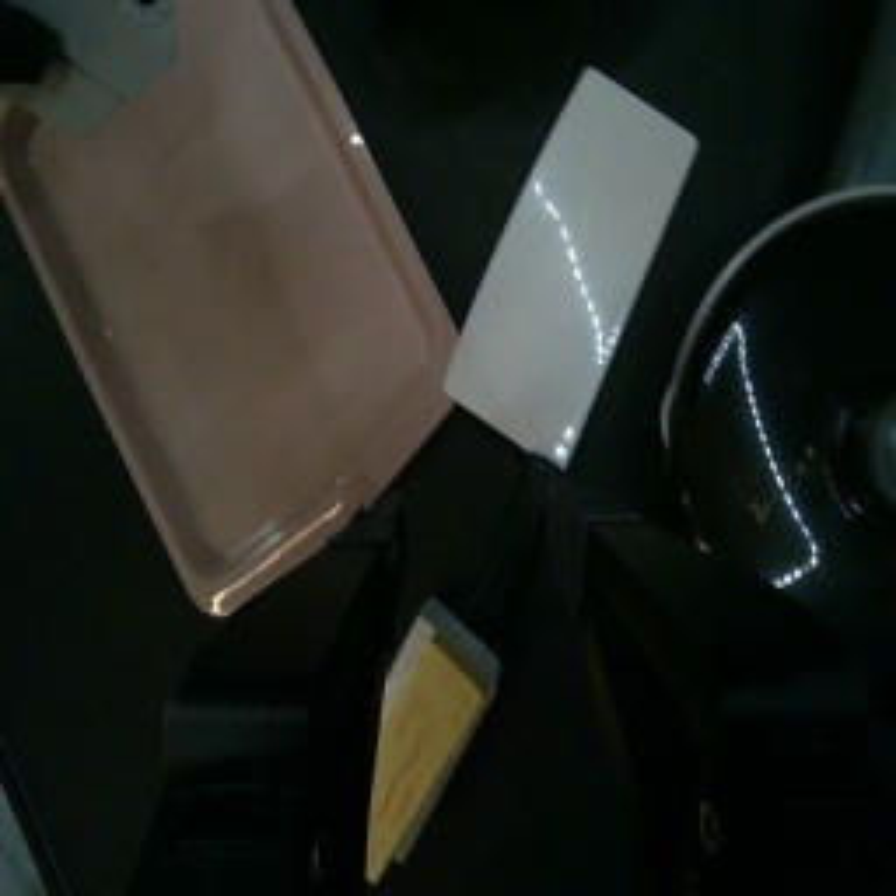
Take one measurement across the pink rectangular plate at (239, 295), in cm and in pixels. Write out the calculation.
Real size: about 16.4 cm
Edge pixels: (82, 365), (394, 213)
Size in pixels = sqrt((394 - 82)^2 + (365 - 213)^2) = 347 px
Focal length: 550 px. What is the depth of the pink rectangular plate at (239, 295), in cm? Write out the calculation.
Depth = focal length * real size / size in pixels = 550 * 16.4 / 347 = 26.0 cm
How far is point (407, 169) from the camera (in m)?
0.236
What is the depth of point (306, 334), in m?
0.246
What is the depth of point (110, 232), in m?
0.267
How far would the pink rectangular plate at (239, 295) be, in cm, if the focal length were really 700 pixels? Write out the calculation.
Depth = focal length * real size / size in pixels = 700 * 16.4 / 347 = 33.1 cm
